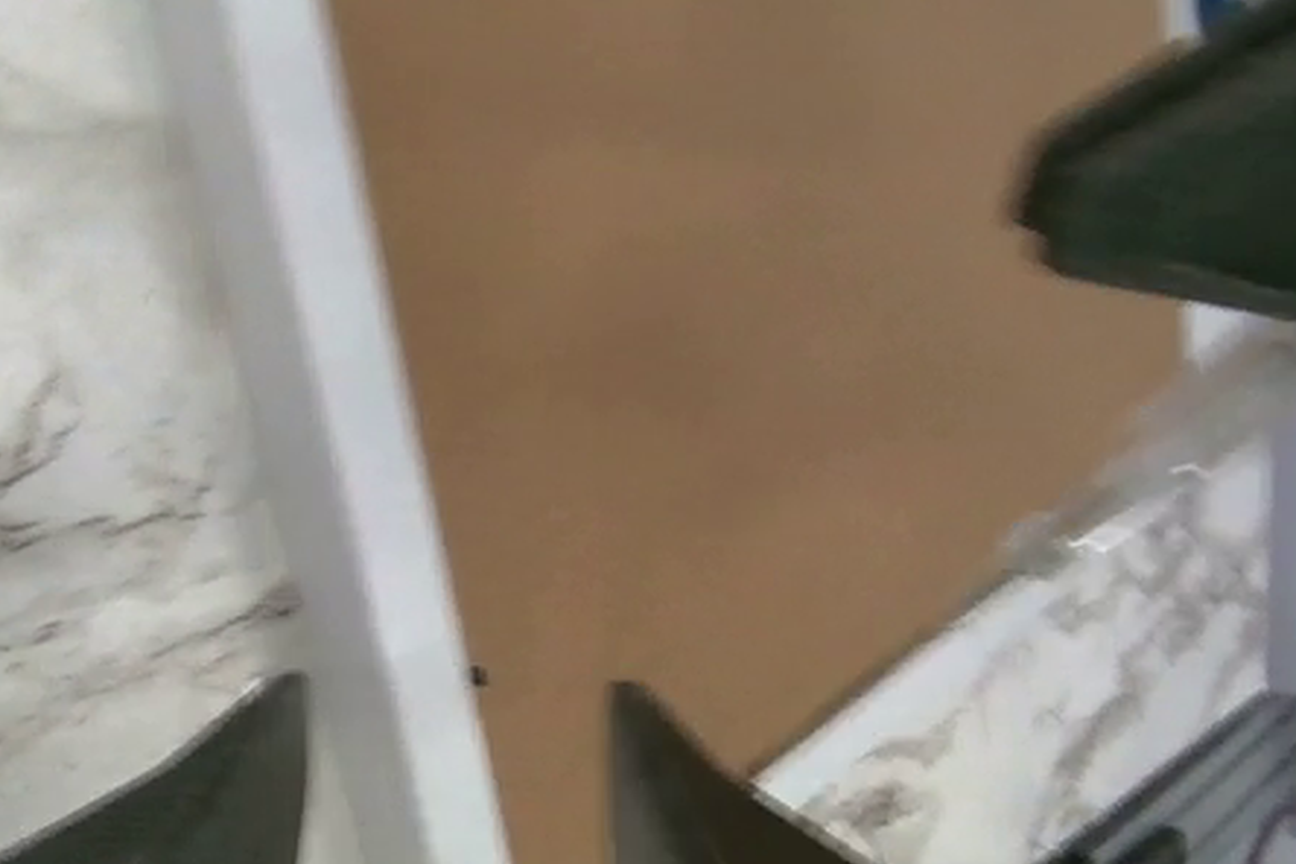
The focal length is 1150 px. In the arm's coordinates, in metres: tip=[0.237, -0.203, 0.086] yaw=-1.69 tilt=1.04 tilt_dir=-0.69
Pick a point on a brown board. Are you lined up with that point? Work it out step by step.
Brown board: pixel (704, 106)
Going straight down, the gripper lands at: (177, 645)
Gap right in the picture ≈ 0.122 m
Gap up in the picture ≈ 0.117 m
Picture right, in the arm's axes = (cos(yaw), sin(yaw)) = (cos(-1.69), sin(-1.69)) = (-0.119, -0.993)
Picture up, in the arm's axes = (-sin(yaw), cos(yaw)) = (0.993, -0.119)
Move = gap right * picture right + gap up * picture up = 0.122 * (-0.119, -0.993) + 0.117 * (0.993, -0.119) = (0.102, -0.135) m
Goal = tip + move = (0.237, -0.203) + (0.102, -0.135) = (0.339, -0.338) m
Distance to move = sqrt(0.102^2 + (-0.135)^2) = 0.169 m
Lined up (within 0.02 m)? 0.169 >= 0.02, so no
